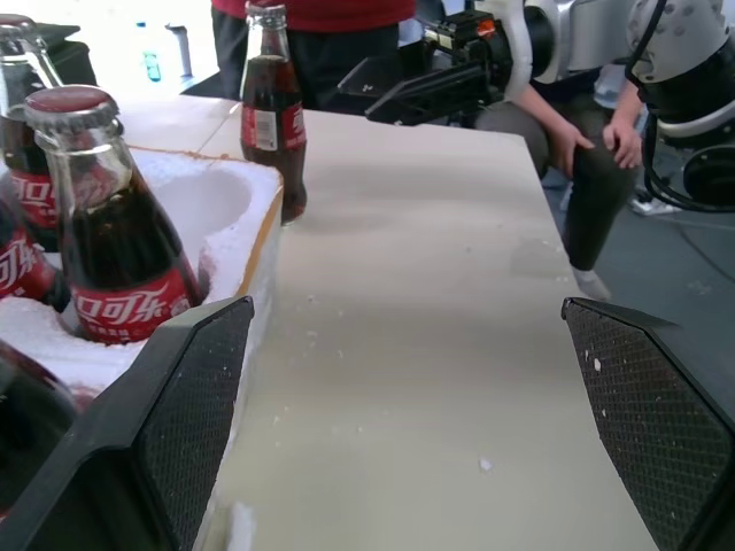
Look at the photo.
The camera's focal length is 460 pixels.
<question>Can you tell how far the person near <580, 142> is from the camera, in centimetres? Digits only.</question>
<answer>105.6</answer>
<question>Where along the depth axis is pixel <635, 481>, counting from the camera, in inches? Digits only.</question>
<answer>3.0</answer>
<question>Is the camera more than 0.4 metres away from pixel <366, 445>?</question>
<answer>No.</answer>
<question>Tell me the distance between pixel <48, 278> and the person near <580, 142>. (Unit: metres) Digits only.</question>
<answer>1.110</answer>
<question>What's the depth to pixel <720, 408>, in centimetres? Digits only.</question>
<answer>5.9</answer>
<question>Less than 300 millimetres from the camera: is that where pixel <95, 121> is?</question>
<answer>Yes.</answer>
